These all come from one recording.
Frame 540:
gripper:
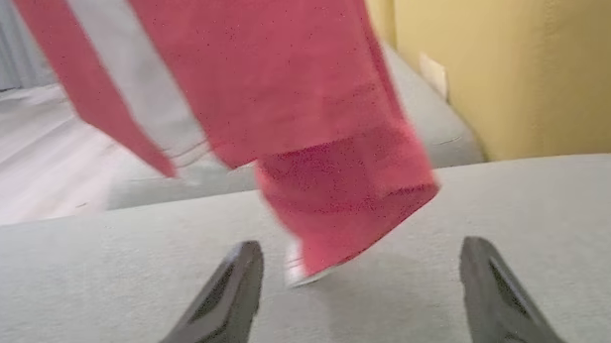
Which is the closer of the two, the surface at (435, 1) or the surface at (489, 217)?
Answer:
surface at (489, 217)
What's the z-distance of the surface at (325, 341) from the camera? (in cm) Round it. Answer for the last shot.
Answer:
26
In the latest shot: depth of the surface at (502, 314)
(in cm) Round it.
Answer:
8
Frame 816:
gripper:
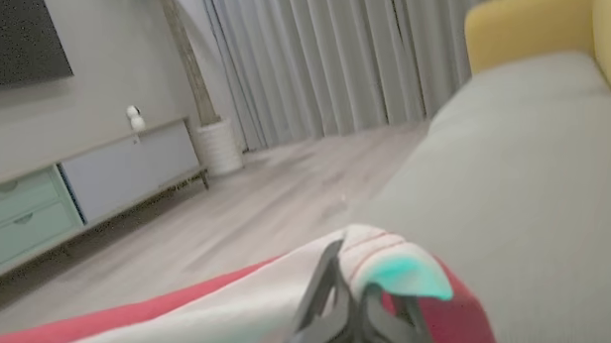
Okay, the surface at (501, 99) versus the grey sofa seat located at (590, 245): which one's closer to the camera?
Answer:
grey sofa seat located at (590, 245)
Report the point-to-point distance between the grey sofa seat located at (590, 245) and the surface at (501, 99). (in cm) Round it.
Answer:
108
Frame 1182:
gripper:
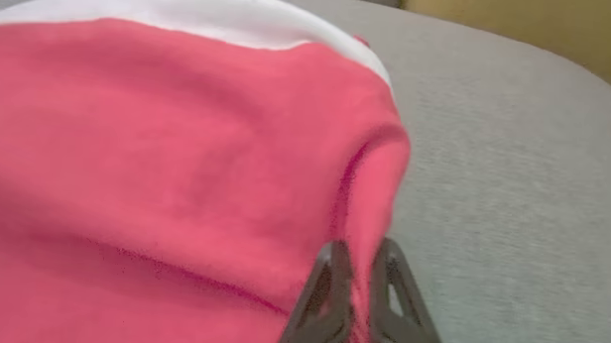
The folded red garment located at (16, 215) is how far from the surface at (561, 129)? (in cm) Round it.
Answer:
26
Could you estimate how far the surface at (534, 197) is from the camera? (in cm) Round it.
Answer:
22
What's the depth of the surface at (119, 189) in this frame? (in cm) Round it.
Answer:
16
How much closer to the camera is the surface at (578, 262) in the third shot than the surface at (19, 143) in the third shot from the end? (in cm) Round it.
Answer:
221
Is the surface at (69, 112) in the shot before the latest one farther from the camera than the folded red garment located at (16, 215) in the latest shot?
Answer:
yes
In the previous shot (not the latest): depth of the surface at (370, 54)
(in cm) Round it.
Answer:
378
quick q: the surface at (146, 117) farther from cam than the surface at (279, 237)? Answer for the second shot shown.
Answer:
yes
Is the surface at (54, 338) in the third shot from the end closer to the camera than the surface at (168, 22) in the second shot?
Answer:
yes
